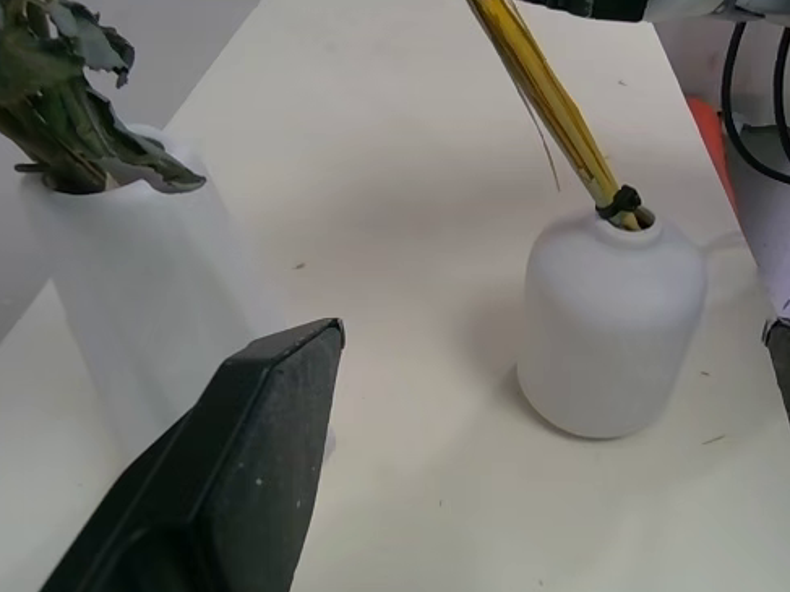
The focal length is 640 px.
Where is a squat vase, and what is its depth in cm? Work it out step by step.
Pixel: (609, 328)
Edges: (523, 315), (693, 339)
Apparent size = √((693 − 523)² + (339 − 315)²) = 172 px
Physical size ≈ 6.4 cm
Distance from the camera = focal length × physical size ÷ apparent size = 640 × 6.4 ÷ 172 = 23.8 cm
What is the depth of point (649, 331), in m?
0.227
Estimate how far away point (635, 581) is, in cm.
22.5
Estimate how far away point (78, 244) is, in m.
0.163
